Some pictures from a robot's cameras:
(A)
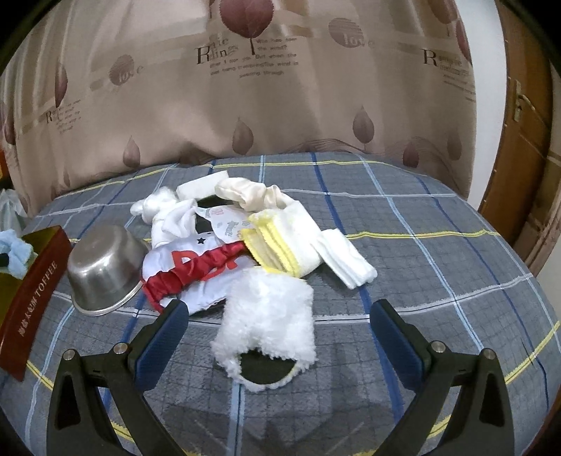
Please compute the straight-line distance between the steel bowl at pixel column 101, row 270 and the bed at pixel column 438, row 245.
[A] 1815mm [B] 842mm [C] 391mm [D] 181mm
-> C
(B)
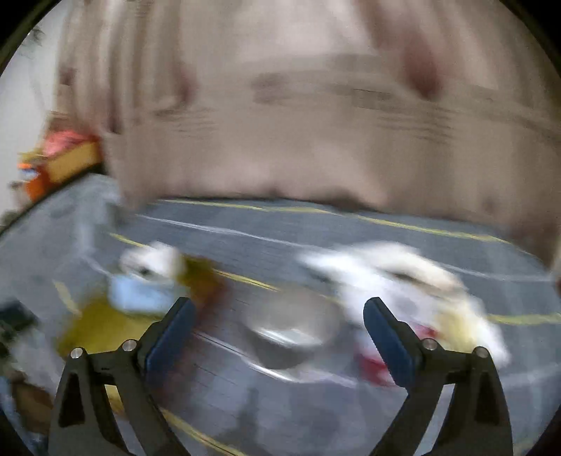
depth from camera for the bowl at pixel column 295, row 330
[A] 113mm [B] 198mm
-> B
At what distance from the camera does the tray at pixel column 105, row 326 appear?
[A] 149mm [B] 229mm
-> B
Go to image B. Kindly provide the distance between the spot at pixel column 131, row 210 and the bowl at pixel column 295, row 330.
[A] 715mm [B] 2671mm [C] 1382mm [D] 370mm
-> A
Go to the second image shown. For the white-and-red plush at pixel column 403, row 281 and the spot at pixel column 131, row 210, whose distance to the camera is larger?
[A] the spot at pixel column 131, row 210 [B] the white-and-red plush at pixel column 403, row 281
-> A
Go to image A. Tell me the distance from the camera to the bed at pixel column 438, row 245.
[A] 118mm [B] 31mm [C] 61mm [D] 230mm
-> D
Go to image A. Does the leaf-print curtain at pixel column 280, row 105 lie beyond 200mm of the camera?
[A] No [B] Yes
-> B
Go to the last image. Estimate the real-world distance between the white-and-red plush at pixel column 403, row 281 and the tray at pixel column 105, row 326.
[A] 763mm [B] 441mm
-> B
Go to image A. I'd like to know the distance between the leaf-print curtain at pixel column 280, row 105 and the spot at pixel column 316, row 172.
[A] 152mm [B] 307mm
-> A
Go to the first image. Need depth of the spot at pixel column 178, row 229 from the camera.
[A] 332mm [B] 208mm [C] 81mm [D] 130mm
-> B
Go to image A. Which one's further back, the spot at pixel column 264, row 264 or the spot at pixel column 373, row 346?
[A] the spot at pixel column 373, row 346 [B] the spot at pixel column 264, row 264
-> B
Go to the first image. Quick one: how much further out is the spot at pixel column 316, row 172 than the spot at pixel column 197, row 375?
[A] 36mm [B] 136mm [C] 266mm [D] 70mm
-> C
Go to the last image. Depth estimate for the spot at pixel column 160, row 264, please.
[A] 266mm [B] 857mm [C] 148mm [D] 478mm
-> A
